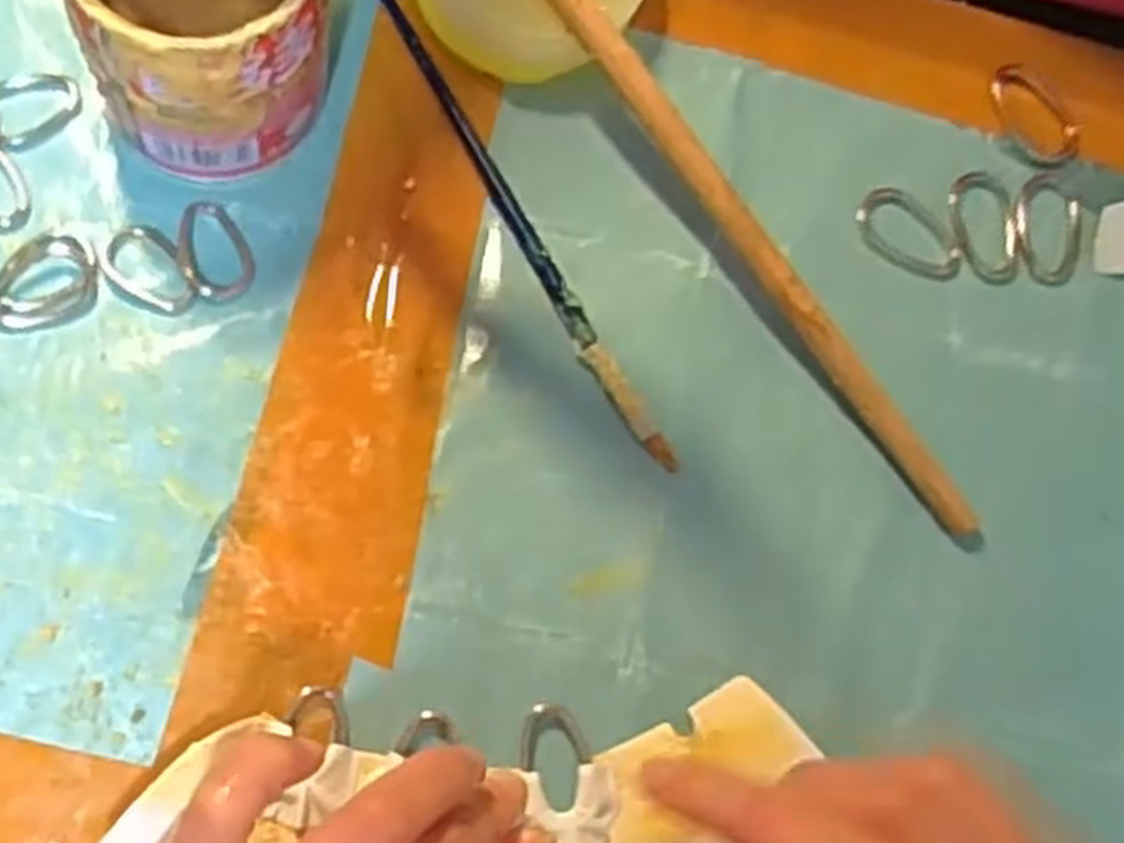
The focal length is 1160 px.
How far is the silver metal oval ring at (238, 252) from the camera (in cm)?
32.5
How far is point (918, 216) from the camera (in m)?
0.35
